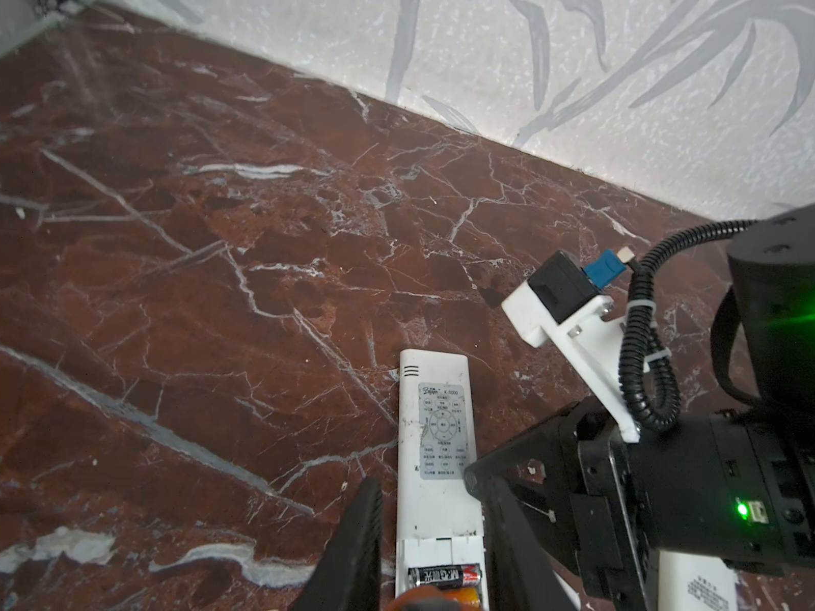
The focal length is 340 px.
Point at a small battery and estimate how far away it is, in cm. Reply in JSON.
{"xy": [456, 576], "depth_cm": 19.8}
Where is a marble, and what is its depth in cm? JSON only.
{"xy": [222, 230], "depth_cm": 28.3}
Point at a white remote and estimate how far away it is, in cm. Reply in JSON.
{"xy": [439, 514], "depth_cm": 21.0}
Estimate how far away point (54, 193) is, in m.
0.25
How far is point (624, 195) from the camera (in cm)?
54.3
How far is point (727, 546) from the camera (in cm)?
13.6
